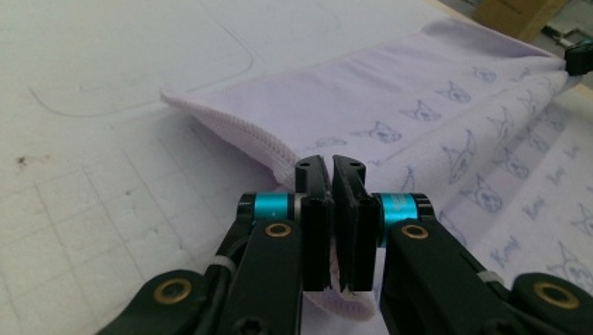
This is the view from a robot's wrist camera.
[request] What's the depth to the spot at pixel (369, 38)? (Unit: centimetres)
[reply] 31.7 centimeters.
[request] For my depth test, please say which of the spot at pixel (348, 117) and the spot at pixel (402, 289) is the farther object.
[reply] The spot at pixel (348, 117).
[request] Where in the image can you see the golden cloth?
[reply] Not visible.
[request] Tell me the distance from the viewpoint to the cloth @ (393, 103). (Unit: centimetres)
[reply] 23.4 centimeters.
